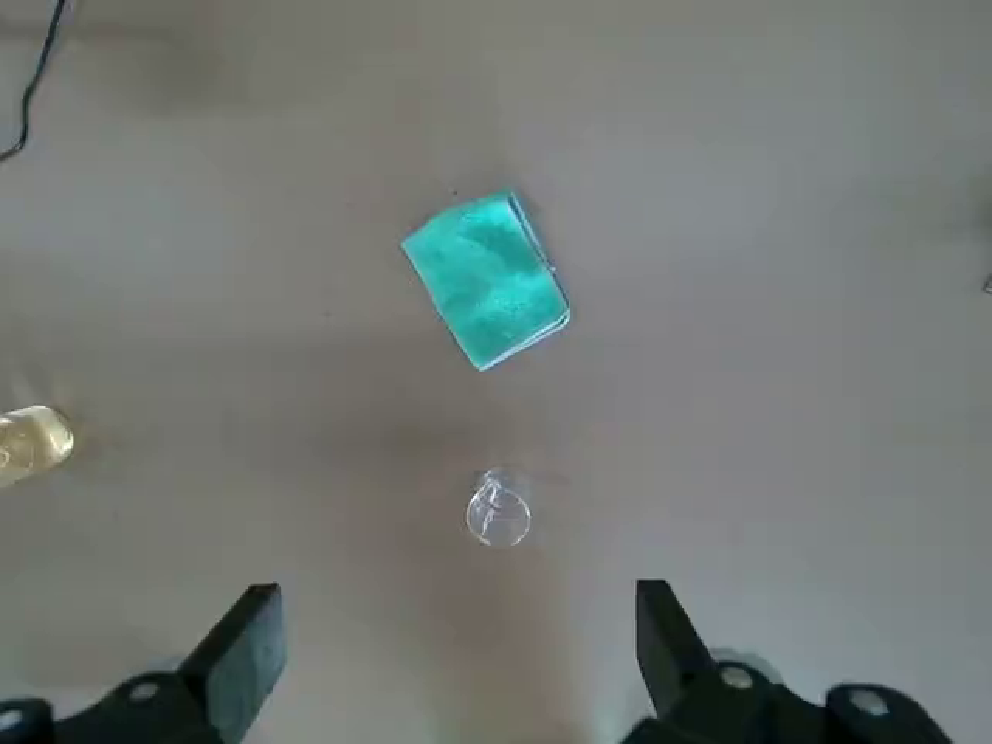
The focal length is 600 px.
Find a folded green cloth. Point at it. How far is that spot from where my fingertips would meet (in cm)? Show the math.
Where the fingertips would meet: pixel (465, 585), depth ~ 15.6 cm
Folded green cloth: pixel (484, 281), depth ~ 57.2 cm
Forward = object depth - fingertip depth = 57.2 - 15.6 = 41.6 cm
Right of the fingertips ~ -0.5 cm
Down from the fingertips ~ -14.3 cm
Straight-line distance = sqrt(forward**2 + right**2 + down**2) = sqrt(41.6**2 + (-0.5)**2 + (-14.3)**2) = 44.0 cm
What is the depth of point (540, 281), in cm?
57.1
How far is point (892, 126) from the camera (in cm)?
52.9
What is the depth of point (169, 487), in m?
0.661
